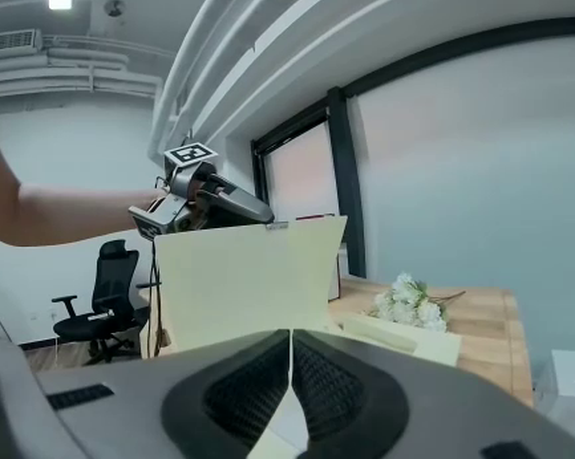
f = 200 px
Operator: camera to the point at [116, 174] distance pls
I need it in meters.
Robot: 1.791 meters.
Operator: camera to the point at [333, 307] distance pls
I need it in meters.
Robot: 0.556 meters.
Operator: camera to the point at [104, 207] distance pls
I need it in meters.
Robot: 0.217 meters.
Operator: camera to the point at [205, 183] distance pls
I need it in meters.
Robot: 0.266 meters.
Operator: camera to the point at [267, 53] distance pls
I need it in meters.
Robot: 0.964 meters.
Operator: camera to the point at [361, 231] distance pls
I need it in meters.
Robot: 1.126 meters.
